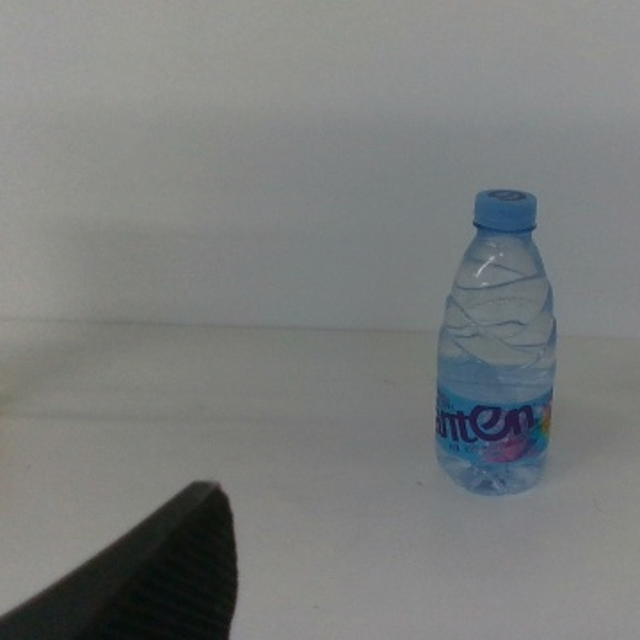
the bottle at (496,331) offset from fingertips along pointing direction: 30 centimetres
